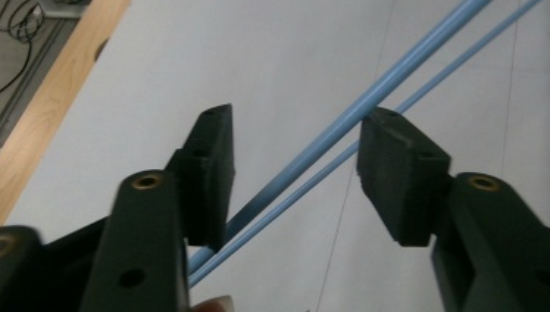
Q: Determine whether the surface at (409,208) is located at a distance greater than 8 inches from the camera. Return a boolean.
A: false
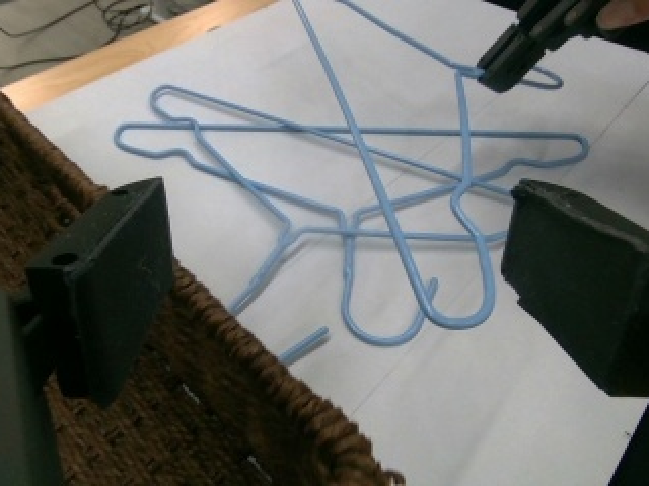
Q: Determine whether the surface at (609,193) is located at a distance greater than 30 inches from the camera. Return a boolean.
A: false
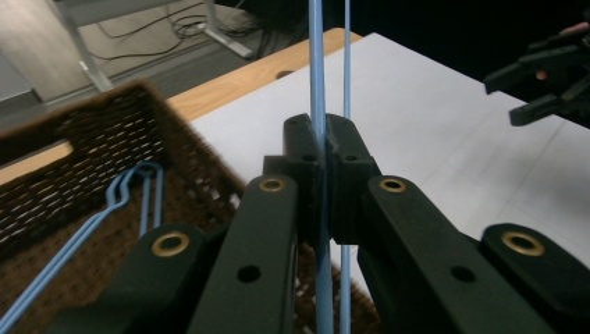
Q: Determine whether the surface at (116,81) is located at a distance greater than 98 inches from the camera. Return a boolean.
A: false
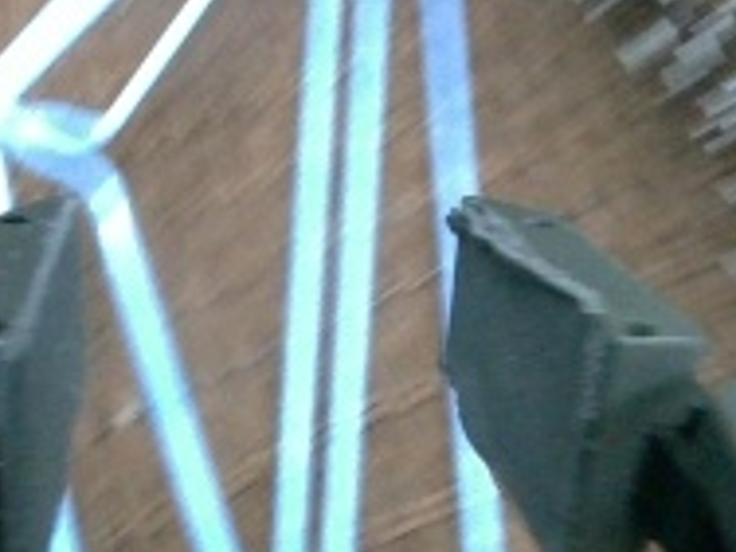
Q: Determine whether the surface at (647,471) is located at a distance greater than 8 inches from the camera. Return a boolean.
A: false
